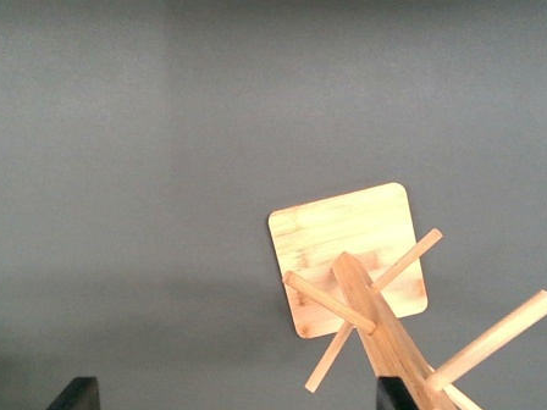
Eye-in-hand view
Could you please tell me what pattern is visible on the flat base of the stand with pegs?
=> Streaky wood grain
what depth is the spot at pixel 260,59 at
(in meters) Number only.
=> 0.538
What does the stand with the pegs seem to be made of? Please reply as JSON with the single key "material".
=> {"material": "wood"}
What depth would a depth sensor at the camera report for the spot at pixel 376,184? (in meters) Number only.
=> 0.554
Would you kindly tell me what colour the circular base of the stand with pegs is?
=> The base is actually square with rounded corners rather than circular, and it is a light yellowish tan.
Is the distance from the camera to the rack seen at 373,298 greater than the distance to the spot at pixel 346,242?
=> No
